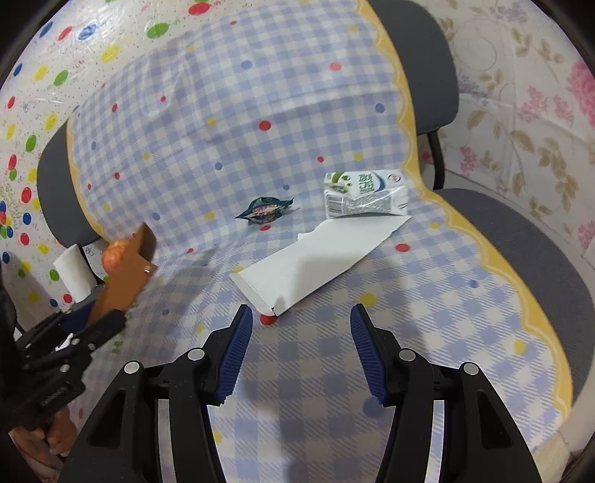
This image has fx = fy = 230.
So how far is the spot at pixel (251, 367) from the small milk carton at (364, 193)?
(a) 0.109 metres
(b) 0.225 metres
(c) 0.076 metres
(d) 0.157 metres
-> b
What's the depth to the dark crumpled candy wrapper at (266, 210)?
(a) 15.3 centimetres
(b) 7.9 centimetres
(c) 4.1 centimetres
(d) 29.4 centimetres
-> d
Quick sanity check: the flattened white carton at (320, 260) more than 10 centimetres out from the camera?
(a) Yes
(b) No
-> a
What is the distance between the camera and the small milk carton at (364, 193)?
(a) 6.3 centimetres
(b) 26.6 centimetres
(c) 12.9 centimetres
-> b
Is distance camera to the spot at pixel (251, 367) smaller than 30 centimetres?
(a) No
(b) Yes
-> b
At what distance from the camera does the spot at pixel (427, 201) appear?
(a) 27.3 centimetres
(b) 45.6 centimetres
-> a
